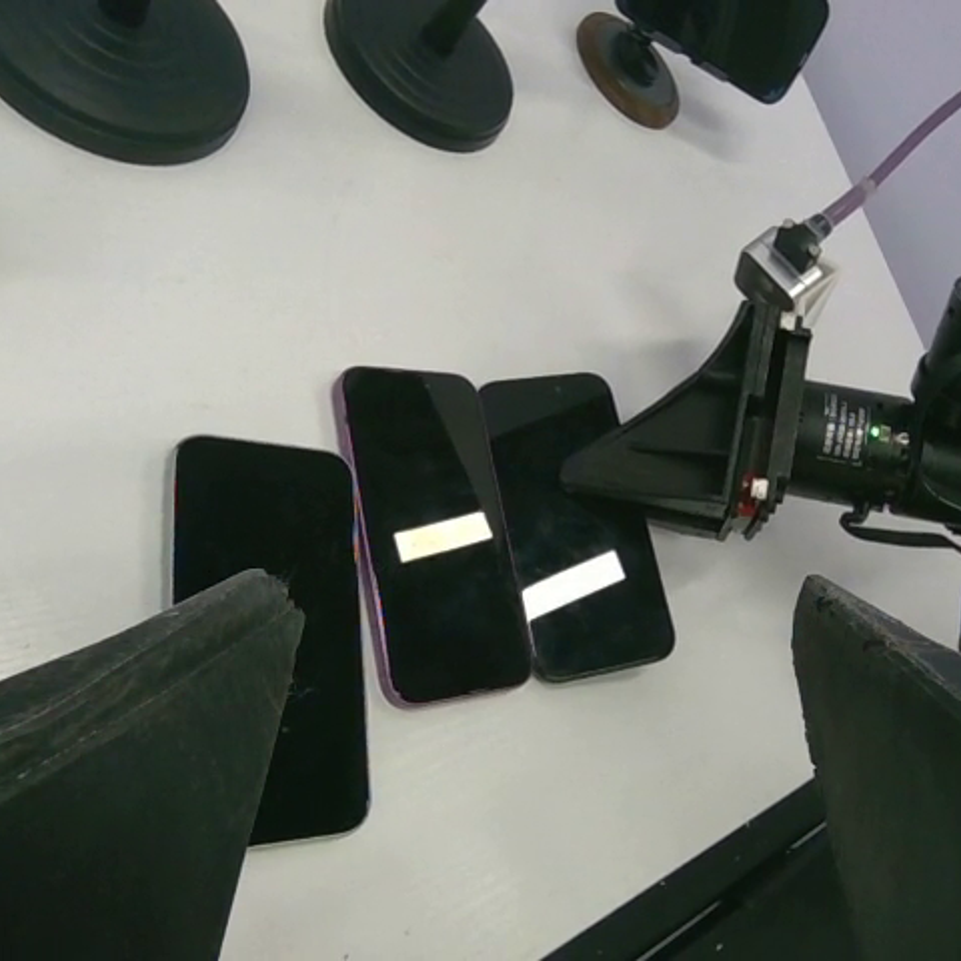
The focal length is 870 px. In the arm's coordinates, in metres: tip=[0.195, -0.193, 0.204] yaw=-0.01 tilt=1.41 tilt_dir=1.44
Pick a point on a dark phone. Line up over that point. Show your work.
Dark phone: at (587, 569)
Where the gripper would land: (195, 756)
Offset right in the picture ≈ 0.159 m
Offset up in the picture ≈ 0.106 m
Picture right, in the arm's axes = (cos(yaw), sin(yaw)) = (cos(-0.01), sin(-0.01)) = (1.000, -0.010)
Picture up, in the arm's axes = (-sin(yaw), cos(yaw)) = (0.010, 1.000)
Move = offset right × picture right + offset up × picture up = 0.159 × (1.000, -0.010) + 0.106 × (0.010, 1.000) = (0.160, 0.104) m
New position = tip + move = (0.195, -0.193) + (0.160, 0.104) = (0.355, -0.089) m
Length of the move = √(0.160² + 0.104²) = 0.191 m
Lined up to begin with (within 0.02 m)? 0.191 ≥ 0.02, so no
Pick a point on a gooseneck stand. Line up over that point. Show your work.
Gooseneck stand: at (121, 71)
Where the gripper would land: (195, 756)
Offset right in the picture ≈ -0.089 m
Offset up in the picture ≈ 0.253 m
Picture right, in the arm's axes = (cos(yaw), sin(yaw)) = (cos(-0.01), sin(-0.01)) = (1.000, -0.010)
Picture up, in the arm's axes = (-sin(yaw), cos(yaw)) = (0.010, 1.000)
Move = offset right × picture right + offset up × picture up = -0.089 × (1.000, -0.010) + 0.253 × (0.010, 1.000) = (-0.086, 0.254) m
New position = tip + move = (0.195, -0.193) + (-0.086, 0.254) = (0.109, 0.061) m
Length of the move = √((-0.086)² + 0.254²) = 0.268 m
Lined up to begin with (within 0.02 m)? 0.268 ≥ 0.02, so no
